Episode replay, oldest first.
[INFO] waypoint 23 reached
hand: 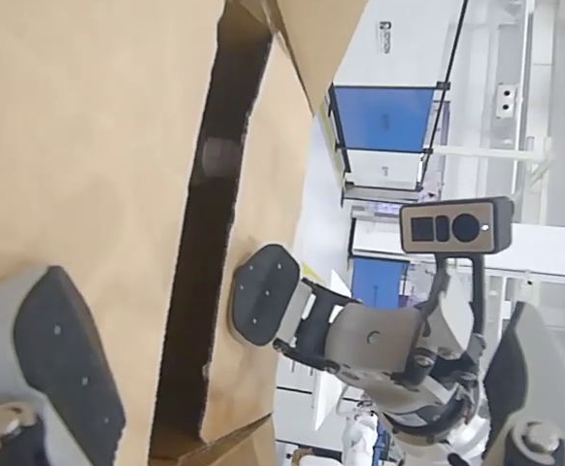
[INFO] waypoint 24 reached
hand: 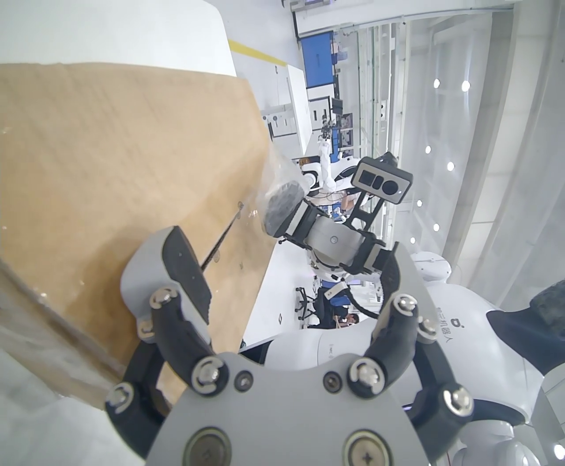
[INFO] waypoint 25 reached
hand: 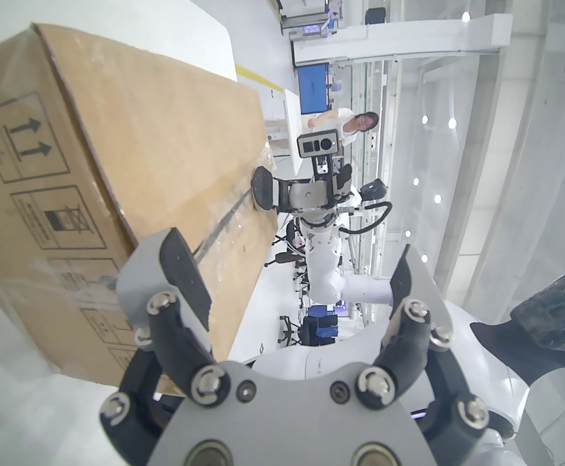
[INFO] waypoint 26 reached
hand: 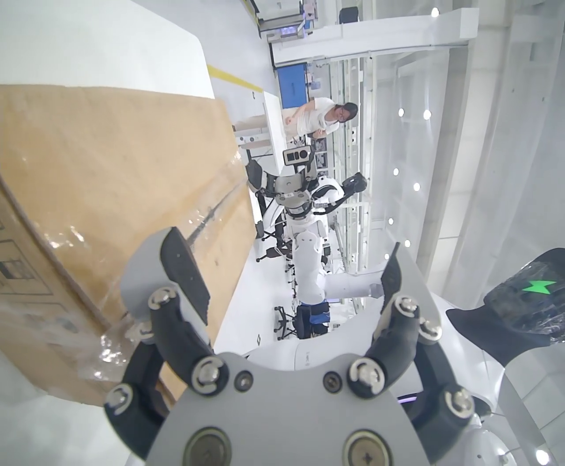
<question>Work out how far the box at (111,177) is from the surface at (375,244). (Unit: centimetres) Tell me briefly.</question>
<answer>Estimated: 756.5 cm.</answer>
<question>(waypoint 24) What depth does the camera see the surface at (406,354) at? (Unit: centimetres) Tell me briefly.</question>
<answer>Roughly 6.2 cm from the viewpoint.</answer>
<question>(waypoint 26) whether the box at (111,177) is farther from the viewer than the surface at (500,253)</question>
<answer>Nope.</answer>
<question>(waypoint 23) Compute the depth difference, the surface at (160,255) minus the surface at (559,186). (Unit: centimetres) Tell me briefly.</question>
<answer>Roughly -525.1 cm.</answer>
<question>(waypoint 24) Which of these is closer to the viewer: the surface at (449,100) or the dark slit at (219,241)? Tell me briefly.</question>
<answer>It looks like the dark slit at (219,241) is nearer.</answer>
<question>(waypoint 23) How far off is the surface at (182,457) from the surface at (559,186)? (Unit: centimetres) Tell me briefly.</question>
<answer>About 616.9 cm apart.</answer>
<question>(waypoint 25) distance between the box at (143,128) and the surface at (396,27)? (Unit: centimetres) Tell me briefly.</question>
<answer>They're about 621.5 cm apart.</answer>
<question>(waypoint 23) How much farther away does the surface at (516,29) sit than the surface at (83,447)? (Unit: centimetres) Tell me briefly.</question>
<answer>I'd say 553.4 cm.</answer>
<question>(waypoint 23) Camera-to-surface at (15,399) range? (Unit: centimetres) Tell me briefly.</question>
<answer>7.7 cm or so.</answer>
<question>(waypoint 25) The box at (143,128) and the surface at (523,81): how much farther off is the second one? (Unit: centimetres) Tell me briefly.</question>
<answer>Depth difference is 299.6 cm.</answer>
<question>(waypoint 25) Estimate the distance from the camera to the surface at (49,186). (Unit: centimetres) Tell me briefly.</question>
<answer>Depth: 9.8 cm.</answer>
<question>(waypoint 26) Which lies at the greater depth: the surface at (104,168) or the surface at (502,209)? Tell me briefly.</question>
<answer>The surface at (502,209), it's more distant.</answer>
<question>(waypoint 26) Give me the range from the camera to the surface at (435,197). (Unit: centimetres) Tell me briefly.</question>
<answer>537.3 cm or so.</answer>
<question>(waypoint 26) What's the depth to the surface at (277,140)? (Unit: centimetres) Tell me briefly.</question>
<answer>About 181.1 cm.</answer>
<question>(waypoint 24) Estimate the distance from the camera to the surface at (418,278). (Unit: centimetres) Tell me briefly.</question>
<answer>Somewhere near 9.7 cm.</answer>
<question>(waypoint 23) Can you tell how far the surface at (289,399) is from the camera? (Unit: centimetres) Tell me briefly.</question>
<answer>Roughly 310.1 cm from the viewpoint.</answer>
